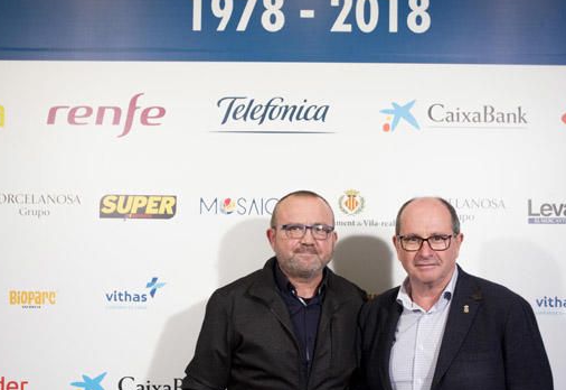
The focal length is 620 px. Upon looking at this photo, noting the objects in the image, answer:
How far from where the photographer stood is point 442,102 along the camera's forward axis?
2736mm

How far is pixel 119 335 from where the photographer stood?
2.74m

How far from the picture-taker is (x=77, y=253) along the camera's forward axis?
277 centimetres

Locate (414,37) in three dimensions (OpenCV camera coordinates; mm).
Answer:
(590, -701, 2792)

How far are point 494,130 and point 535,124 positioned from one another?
0.18 meters

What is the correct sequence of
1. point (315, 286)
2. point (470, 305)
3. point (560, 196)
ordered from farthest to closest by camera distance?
point (560, 196), point (315, 286), point (470, 305)

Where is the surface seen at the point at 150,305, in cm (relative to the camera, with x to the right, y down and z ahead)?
(-58, 49, 274)

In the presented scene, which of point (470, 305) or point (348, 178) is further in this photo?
point (348, 178)

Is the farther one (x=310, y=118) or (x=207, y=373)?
(x=310, y=118)

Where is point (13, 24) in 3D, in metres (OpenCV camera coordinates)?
(-1.21, -0.77, 2.89)

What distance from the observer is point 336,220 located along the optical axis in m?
2.70

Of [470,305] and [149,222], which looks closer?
[470,305]

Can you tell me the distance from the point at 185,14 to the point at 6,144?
3.24 feet

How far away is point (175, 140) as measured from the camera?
2.78 meters

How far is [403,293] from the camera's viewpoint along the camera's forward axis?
77.9 inches

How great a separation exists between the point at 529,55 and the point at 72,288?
2.27 meters

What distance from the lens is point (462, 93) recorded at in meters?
2.74

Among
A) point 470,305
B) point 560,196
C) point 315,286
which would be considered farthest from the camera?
point 560,196

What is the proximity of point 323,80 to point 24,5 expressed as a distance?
1402 millimetres

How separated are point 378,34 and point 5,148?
1745 millimetres

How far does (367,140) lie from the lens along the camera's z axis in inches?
107

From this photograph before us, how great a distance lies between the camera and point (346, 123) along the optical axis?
2.74m

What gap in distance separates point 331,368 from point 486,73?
1.50 metres
